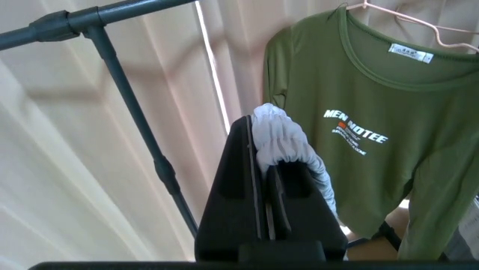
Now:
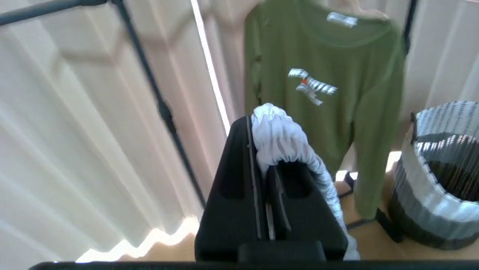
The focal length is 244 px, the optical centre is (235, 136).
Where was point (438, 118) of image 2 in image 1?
out of view
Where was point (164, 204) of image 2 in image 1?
[165, 250]
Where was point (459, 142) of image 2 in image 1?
out of view
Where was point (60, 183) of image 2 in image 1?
[39, 237]
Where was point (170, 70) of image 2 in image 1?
[170, 106]
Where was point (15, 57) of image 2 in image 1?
out of view
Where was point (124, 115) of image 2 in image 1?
[115, 158]
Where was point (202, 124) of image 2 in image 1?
[210, 165]
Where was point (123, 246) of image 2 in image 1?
out of view
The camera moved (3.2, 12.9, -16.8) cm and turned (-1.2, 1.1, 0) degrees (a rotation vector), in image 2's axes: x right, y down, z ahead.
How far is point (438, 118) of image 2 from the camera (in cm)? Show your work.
Match in image 1: out of view, so can't triangulate
Depth: about 108.8 cm
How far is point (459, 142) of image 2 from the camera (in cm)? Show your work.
Match in image 1: out of view, so can't triangulate
Depth: about 101.0 cm
